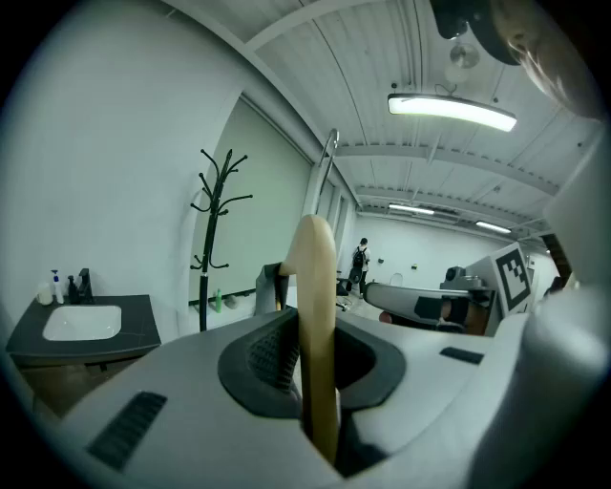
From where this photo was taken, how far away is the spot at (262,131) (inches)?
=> 51.8 inches, roughly.
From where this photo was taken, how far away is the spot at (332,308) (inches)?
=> 3.2 inches, roughly.
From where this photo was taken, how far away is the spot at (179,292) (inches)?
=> 33.4 inches, roughly.
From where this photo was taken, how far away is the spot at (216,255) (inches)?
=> 48.2 inches, roughly.
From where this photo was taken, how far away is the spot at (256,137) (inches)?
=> 50.3 inches, roughly.
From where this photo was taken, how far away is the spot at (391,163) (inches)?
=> 86.4 inches, roughly.
